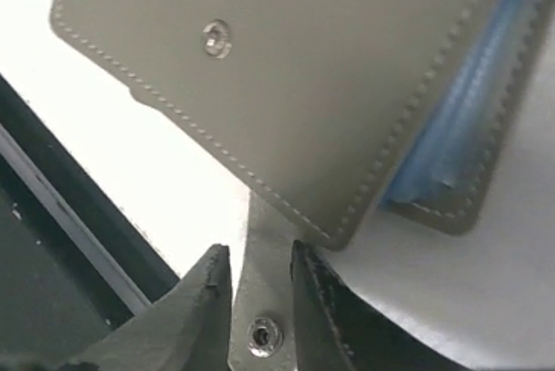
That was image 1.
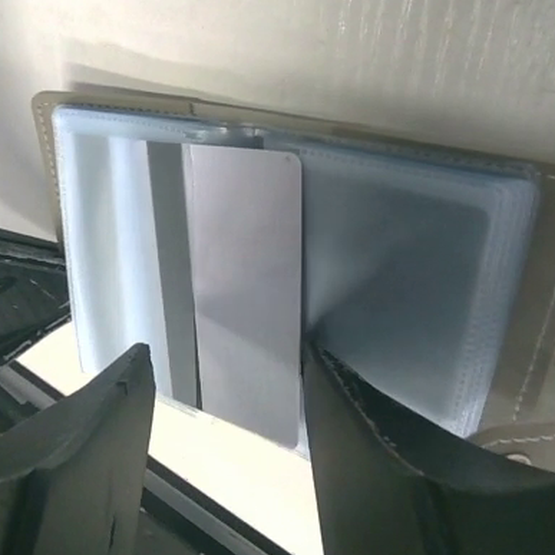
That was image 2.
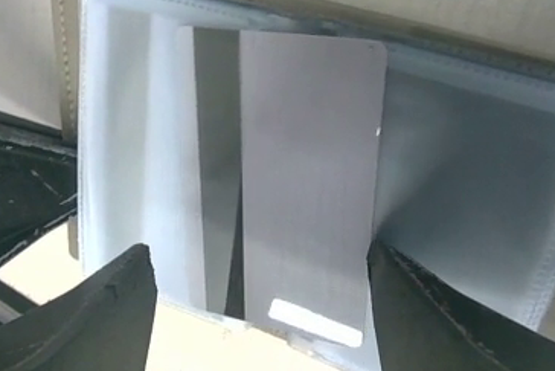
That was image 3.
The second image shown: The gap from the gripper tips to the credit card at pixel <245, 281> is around 0.9 inches.
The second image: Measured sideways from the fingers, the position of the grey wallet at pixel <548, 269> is 2.7 inches to the right.
